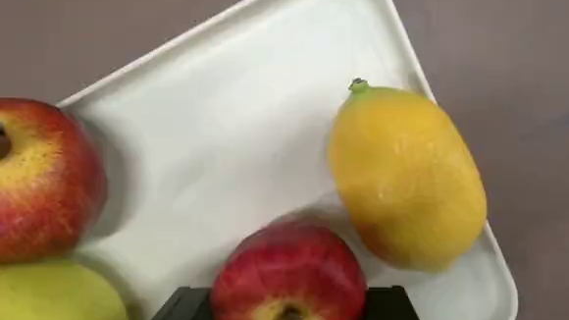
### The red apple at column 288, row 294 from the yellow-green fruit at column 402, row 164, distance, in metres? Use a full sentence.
In the real scene, the red apple at column 288, row 294 and the yellow-green fruit at column 402, row 164 are separated by 0.063 m, point to point.

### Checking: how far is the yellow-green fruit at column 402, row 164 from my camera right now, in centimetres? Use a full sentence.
Seen from the camera, the yellow-green fruit at column 402, row 164 lies at a depth of 14.3 cm.

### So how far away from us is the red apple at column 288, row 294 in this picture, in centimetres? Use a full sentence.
Relative to the camera, the red apple at column 288, row 294 sits at a depth of 12.8 cm.

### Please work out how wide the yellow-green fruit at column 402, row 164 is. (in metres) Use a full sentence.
Width-wise, the yellow-green fruit at column 402, row 164 comes in at 0.053 m.

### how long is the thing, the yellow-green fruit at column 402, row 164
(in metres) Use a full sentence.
The longest visible dimension of the yellow-green fruit at column 402, row 164 is 0.092 m.

